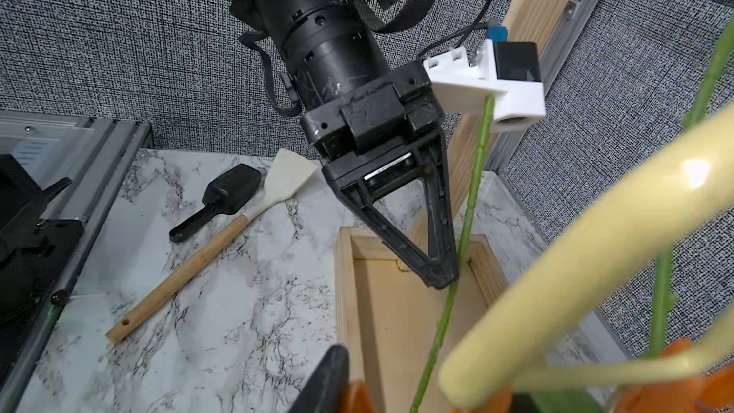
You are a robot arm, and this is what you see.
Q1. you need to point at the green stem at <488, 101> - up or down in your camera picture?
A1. up

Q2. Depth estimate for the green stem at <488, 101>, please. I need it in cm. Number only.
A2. 19.3

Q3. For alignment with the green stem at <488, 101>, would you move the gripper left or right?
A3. right

